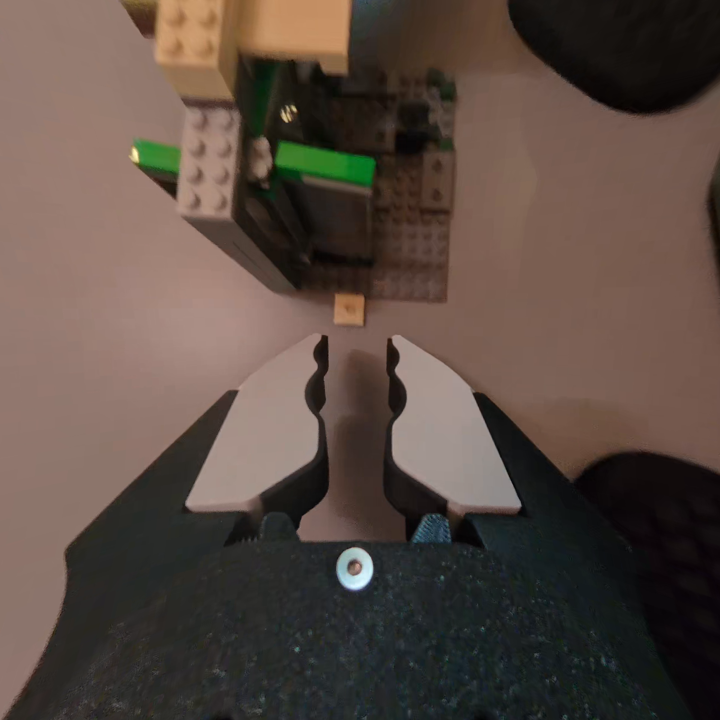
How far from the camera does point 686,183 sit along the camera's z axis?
0.545 ft

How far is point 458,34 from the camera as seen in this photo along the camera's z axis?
0.576ft

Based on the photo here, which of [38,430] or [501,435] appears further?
[38,430]

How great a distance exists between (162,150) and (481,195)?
15.3cm

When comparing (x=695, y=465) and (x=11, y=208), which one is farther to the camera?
(x=11, y=208)

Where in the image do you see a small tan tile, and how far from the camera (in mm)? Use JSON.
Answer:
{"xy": [349, 309], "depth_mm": 168}

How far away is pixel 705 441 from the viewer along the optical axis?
158 mm

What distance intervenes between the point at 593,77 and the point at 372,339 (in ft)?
0.606

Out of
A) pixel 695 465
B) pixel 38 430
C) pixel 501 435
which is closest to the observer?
pixel 501 435

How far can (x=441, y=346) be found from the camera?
16.7 cm

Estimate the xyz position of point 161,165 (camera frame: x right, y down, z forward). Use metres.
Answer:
(-0.065, -0.064, 0.099)

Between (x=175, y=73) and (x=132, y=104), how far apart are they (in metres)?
0.154

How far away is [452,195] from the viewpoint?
17.1 centimetres

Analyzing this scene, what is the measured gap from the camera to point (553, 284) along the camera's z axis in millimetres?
166

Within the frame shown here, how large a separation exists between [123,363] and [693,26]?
0.348m

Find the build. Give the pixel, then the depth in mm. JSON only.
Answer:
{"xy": [311, 187], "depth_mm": 106}

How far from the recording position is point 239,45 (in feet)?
0.285

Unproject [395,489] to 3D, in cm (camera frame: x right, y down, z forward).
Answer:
(0.9, 3.1, 7.3)

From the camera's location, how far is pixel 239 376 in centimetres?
17.0
